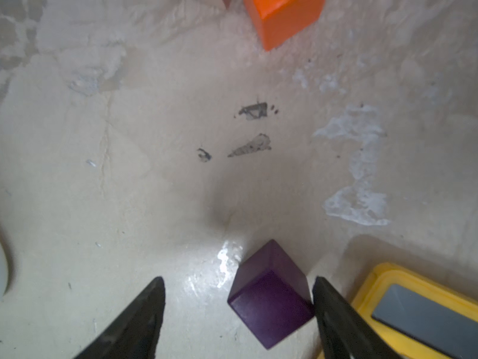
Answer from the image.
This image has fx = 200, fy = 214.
If I want a cropped picture showing the yellow calculator at pixel (368,280) without the purple cube at pixel (270,291), should I cut from the left or right side?
a: left
b: right
Answer: a: left
In the image, which direction should the yellow calculator at pixel (368,280) be nudged to increase its distance from the purple cube at pixel (270,291), left or right?
a: right
b: left
Answer: a: right
